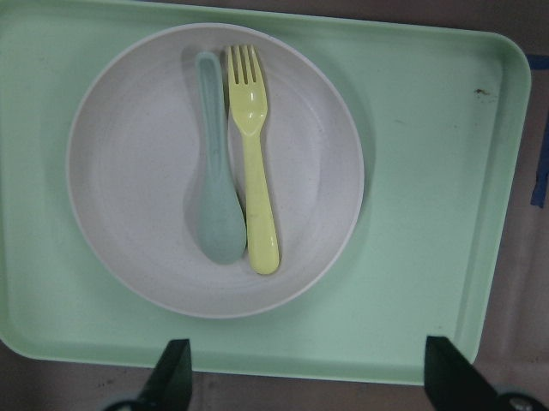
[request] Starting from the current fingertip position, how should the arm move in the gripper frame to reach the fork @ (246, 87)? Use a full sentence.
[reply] To touch the fork @ (246, 87), the robot must shift its gripper 1.3 inches to the left, 5.0 inches up and 4.9 inches forward.
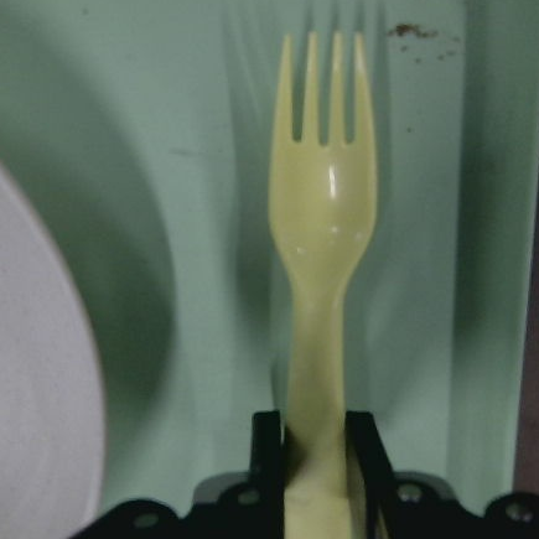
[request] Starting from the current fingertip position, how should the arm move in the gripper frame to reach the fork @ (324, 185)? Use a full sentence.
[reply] To touch the fork @ (324, 185), the robot must shift its gripper 0.0 inches to the right, 2.9 inches up and 0.6 inches back.
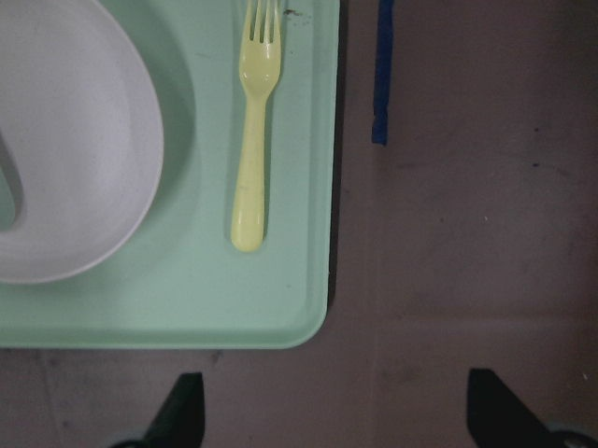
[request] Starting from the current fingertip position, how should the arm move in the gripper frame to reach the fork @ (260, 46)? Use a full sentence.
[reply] To touch the fork @ (260, 46), the robot must shift its gripper 1.5 inches to the left, 6.1 inches up and 4.7 inches forward.
